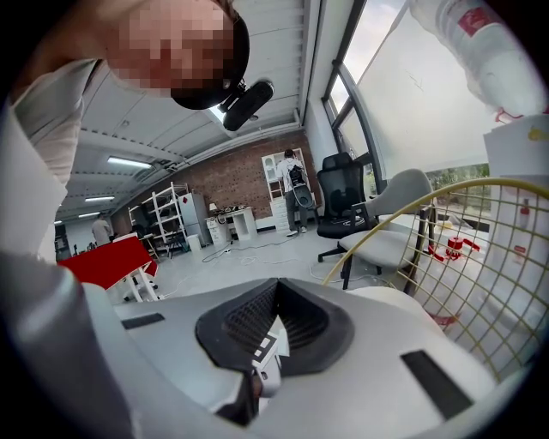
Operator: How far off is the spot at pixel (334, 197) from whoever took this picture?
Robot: 130 cm
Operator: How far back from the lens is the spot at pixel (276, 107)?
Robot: 231 cm
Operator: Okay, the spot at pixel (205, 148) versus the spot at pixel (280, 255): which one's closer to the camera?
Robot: the spot at pixel (280, 255)
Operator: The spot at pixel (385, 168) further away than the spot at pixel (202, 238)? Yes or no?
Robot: no
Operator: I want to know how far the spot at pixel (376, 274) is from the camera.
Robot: 83 cm
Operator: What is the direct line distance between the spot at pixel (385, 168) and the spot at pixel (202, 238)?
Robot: 386 cm
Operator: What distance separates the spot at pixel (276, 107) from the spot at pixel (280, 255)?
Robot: 296 cm
